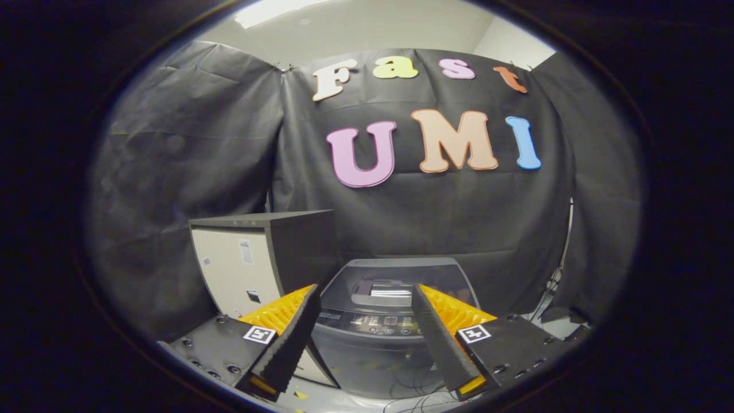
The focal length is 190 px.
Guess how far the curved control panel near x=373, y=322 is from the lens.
0.284 metres
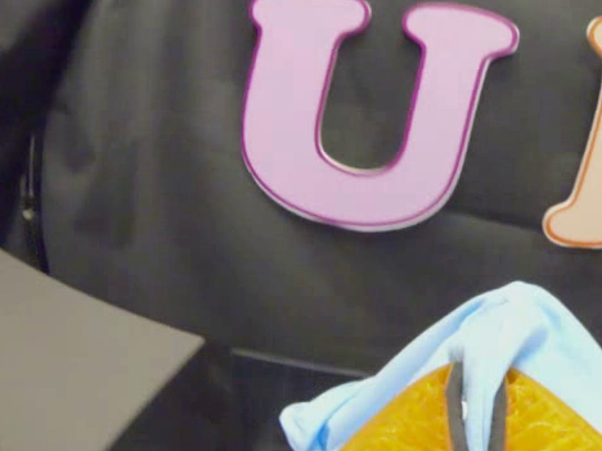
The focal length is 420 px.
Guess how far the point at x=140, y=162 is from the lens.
0.513 metres
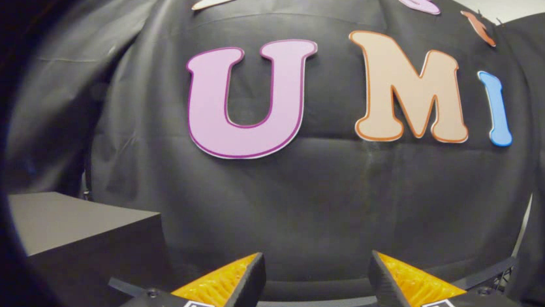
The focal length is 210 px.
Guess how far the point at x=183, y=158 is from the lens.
0.435 metres
